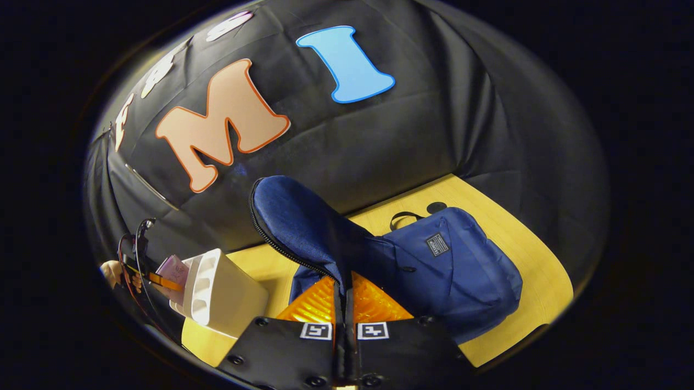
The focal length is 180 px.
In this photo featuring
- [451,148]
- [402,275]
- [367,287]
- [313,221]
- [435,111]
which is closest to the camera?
[367,287]

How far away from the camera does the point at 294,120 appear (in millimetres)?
374

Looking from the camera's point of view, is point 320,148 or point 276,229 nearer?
point 276,229

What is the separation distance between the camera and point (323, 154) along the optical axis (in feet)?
1.418

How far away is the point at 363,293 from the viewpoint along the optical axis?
99 mm

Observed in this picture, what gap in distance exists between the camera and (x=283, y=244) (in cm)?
11.0

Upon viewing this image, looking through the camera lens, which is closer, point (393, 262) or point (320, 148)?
point (393, 262)

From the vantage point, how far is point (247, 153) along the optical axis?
383 millimetres

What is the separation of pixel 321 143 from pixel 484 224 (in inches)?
17.77

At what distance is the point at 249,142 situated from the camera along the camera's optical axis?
0.369 meters

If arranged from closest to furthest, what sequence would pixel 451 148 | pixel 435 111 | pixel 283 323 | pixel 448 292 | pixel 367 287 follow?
pixel 283 323 < pixel 367 287 < pixel 448 292 < pixel 435 111 < pixel 451 148

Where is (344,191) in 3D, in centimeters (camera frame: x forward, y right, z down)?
(50.1, -0.7, -1.1)

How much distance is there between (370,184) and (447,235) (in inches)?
11.06

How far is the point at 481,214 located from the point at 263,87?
63.2cm

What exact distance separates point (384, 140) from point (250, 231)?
538 mm

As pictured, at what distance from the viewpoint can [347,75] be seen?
0.335m

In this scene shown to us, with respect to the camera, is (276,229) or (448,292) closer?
(276,229)

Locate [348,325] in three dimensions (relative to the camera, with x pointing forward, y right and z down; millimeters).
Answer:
(67, 1, 76)

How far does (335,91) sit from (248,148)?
0.861 feet

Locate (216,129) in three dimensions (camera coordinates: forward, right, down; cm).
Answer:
(32.0, -32.8, -19.0)

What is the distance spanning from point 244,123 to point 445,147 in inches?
22.43

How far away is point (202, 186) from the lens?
1.274 feet

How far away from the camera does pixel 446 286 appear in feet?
0.658
